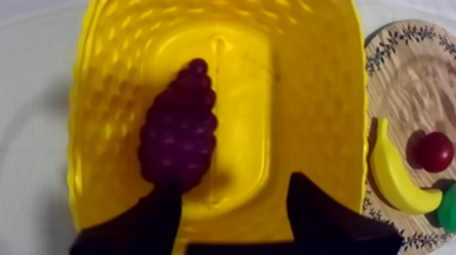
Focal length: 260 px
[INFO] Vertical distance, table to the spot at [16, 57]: 0 inches
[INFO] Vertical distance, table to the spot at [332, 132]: 3 inches
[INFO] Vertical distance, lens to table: 10 inches
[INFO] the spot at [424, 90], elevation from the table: 0 inches
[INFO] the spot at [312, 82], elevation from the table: 2 inches
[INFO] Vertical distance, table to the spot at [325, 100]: 3 inches
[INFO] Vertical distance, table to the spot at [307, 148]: 2 inches
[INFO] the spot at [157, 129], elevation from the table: 2 inches
